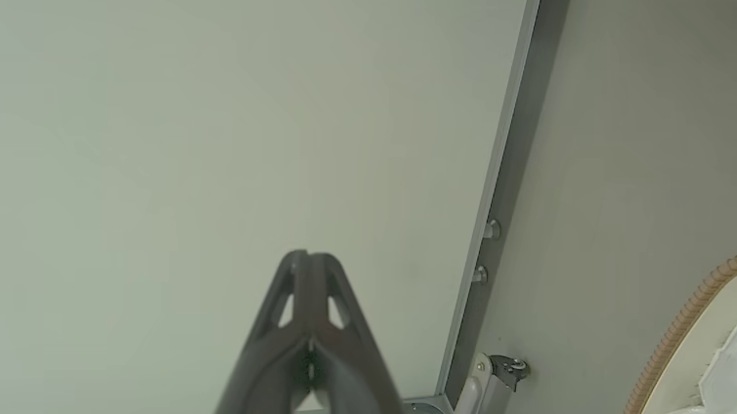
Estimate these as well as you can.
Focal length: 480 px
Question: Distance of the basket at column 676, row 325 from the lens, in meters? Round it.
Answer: Estimated at 0.41 m.

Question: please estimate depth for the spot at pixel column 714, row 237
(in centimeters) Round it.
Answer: 57 cm, roughly.

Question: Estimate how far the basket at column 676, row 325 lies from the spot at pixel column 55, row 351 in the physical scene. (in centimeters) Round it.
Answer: About 90 cm apart.

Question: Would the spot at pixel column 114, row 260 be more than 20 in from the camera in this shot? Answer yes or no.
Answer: Yes

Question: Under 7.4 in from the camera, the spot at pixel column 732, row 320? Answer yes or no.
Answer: No

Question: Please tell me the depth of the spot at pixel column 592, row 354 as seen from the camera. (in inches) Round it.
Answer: 29 in, roughly.

